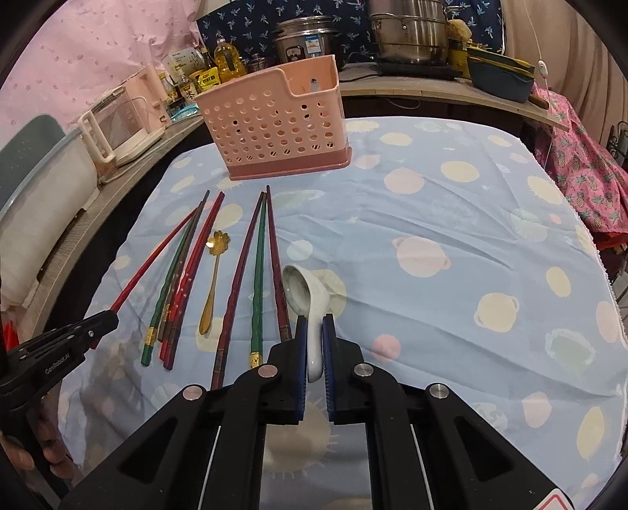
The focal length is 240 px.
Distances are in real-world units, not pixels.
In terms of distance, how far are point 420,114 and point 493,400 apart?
71.5cm

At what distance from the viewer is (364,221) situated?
226 millimetres

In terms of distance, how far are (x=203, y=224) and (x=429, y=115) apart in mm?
668

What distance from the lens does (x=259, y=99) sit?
0.231 metres

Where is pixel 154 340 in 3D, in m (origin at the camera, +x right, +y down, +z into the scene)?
(-0.156, 0.075, 0.190)

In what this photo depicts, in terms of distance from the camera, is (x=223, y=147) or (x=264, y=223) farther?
(x=223, y=147)

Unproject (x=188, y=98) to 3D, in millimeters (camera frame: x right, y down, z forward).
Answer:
(-529, -687, 737)

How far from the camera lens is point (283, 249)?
22.6 cm

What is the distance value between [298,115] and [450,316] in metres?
0.258

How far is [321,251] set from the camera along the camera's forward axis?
0.704 feet

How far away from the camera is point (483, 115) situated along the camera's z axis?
19.38 inches

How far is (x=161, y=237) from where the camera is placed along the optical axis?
0.293 metres

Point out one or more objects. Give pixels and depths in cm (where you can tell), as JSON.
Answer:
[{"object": "basket", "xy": [274, 126], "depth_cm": 26.0}, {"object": "blue planet-print cloth", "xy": [451, 243], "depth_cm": 18.9}, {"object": "rice cooker", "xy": [302, 39]}, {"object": "white ceramic spoon", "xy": [304, 292], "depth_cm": 15.0}]

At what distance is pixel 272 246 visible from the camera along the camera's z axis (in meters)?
0.231

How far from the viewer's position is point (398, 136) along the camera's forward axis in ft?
1.083

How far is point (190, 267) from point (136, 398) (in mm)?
150

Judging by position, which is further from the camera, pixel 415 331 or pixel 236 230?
pixel 236 230

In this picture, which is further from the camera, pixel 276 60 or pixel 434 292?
pixel 276 60
